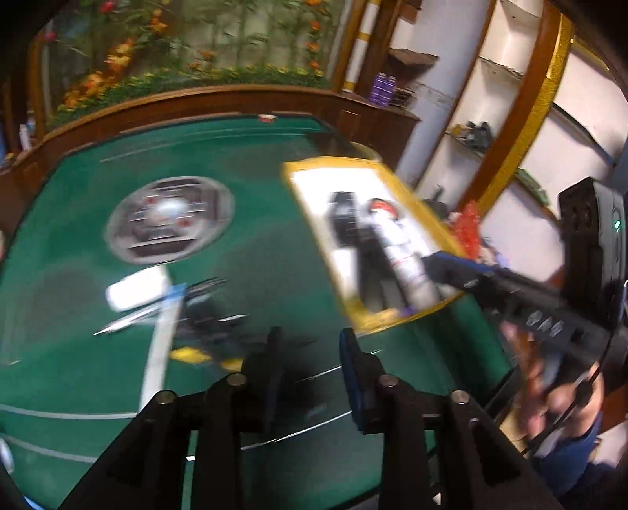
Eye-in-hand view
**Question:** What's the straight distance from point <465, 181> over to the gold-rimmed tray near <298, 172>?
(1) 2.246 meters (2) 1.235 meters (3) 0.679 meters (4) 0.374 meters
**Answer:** 2

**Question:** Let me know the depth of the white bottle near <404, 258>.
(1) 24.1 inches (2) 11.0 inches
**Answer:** 2

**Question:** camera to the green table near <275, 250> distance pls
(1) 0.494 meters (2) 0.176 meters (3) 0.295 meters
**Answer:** 3

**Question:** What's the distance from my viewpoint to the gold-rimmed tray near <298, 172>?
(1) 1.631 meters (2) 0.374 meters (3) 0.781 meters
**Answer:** 2

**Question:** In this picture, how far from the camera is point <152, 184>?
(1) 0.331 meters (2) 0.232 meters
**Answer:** 1

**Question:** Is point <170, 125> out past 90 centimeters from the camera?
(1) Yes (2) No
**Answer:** 2

